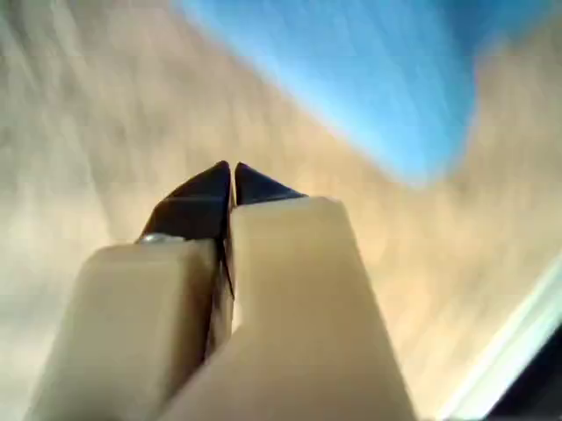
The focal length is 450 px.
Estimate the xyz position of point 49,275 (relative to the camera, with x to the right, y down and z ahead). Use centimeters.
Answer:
(-9.2, 1.9, 17.3)

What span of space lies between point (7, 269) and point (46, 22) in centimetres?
8.9

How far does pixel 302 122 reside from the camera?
0.189 metres

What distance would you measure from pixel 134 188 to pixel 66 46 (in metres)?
0.053

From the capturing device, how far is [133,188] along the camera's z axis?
0.172 metres

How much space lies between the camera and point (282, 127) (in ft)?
0.614

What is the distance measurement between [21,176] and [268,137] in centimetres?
9.3

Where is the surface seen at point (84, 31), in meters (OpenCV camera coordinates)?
(-0.068, -0.066, 0.150)

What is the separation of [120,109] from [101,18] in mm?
30

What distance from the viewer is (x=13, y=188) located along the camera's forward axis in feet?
0.518

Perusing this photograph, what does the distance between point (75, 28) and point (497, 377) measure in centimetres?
40.2

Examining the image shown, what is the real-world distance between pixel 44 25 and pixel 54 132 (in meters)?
0.035

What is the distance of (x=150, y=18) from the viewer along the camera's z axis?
0.501 feet

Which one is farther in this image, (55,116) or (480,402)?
(480,402)

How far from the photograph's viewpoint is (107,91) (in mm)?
156

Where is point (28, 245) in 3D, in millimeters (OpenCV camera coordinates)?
(-95, 6, 164)

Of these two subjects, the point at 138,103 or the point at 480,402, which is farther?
the point at 480,402

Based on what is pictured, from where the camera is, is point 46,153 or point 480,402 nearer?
point 46,153

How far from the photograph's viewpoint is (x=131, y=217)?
176 mm

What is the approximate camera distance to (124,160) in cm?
16.6

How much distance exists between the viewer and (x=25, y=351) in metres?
0.182
